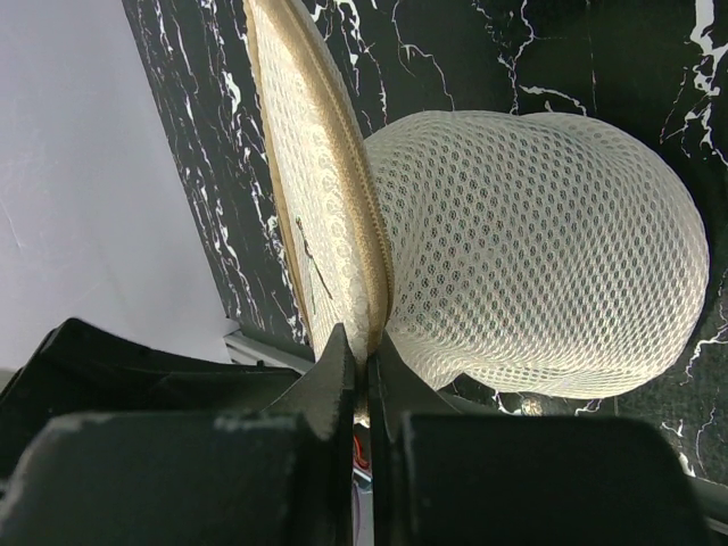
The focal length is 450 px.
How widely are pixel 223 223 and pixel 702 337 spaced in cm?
53.0

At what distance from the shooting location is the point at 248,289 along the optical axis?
1.993 ft

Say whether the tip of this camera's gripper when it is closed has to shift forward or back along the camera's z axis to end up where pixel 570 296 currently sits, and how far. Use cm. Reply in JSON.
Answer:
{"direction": "forward", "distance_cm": 2.2}

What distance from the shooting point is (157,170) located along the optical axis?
649 millimetres

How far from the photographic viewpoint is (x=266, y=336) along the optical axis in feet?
2.020

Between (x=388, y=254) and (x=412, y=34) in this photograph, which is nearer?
(x=388, y=254)

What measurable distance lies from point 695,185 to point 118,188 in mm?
661

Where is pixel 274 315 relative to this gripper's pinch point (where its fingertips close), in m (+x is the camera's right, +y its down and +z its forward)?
(-0.119, 0.029, 0.423)

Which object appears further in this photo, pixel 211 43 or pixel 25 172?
pixel 25 172

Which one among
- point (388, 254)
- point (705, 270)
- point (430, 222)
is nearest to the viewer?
point (388, 254)

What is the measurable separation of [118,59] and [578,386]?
0.693m

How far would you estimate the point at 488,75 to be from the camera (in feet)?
0.791

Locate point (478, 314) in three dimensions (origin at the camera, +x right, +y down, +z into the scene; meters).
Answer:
(0.040, 0.013, 0.162)

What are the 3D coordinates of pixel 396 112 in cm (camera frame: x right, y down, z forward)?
(1.9, -11.2, 30.0)

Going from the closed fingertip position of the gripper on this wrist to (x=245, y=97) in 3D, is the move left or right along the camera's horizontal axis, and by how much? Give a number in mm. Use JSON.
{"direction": "left", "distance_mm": 120}

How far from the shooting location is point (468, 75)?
25.0 centimetres

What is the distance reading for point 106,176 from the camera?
0.612 meters

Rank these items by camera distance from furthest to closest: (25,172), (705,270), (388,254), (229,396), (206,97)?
(25,172), (206,97), (229,396), (705,270), (388,254)

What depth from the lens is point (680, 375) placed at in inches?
8.71

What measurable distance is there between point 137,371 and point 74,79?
55.0 cm

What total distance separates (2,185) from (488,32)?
0.603 metres

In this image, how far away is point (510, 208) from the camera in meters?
0.162

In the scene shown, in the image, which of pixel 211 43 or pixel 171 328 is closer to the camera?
pixel 211 43

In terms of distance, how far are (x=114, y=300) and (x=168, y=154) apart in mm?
227

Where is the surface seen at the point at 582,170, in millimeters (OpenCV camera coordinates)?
(82, -41, 169)

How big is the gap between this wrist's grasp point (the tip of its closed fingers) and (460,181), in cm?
6.5

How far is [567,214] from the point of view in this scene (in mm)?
167
